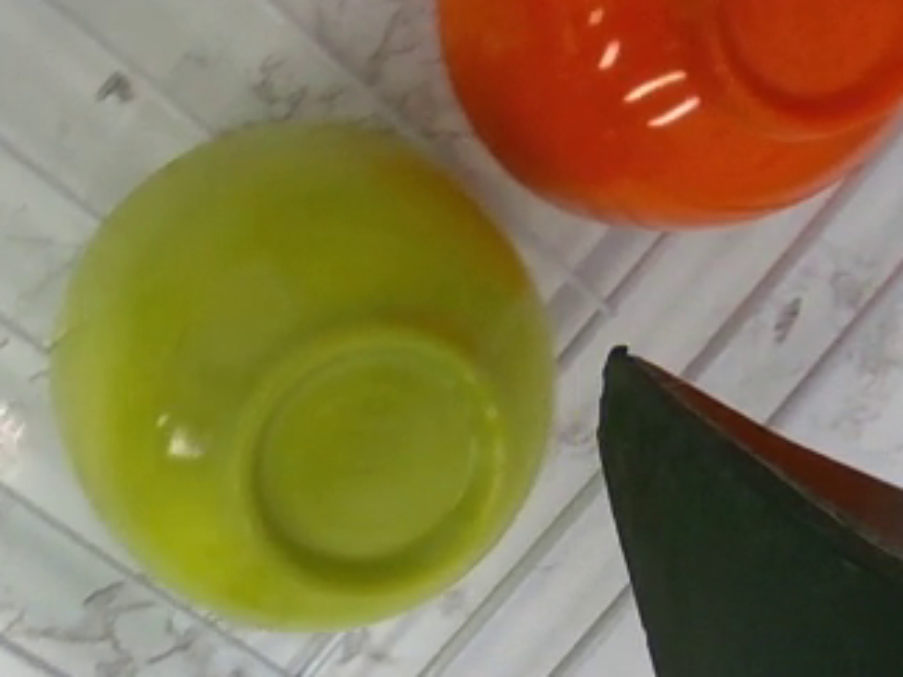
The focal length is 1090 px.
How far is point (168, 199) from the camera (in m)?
0.217
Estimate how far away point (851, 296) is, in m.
0.303
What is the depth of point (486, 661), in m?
0.303
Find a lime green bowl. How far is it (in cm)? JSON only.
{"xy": [302, 358], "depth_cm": 18.8}
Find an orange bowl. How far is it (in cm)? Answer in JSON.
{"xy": [692, 1], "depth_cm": 19.3}
